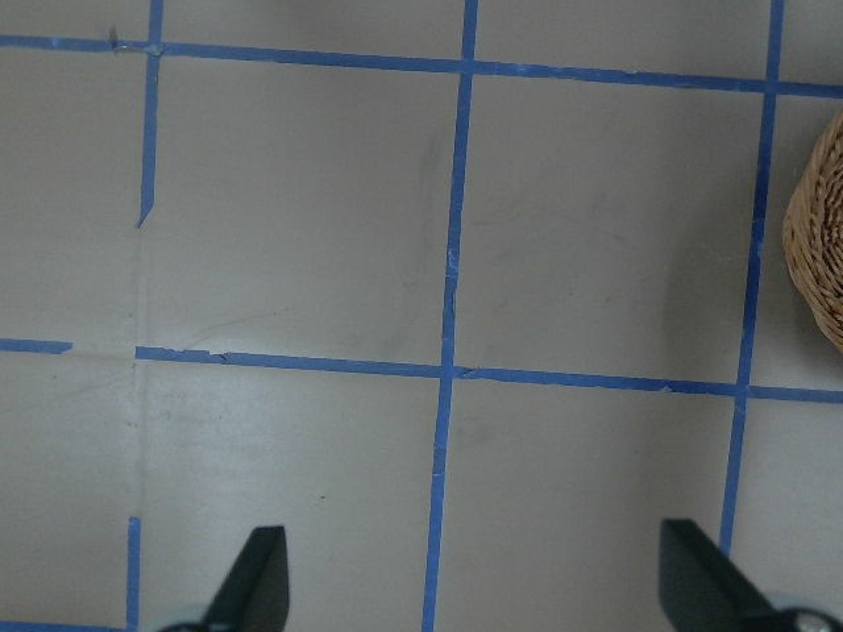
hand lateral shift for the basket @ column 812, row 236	24.5 cm right
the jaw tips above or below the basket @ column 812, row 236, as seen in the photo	below
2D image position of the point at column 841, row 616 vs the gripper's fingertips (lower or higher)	lower
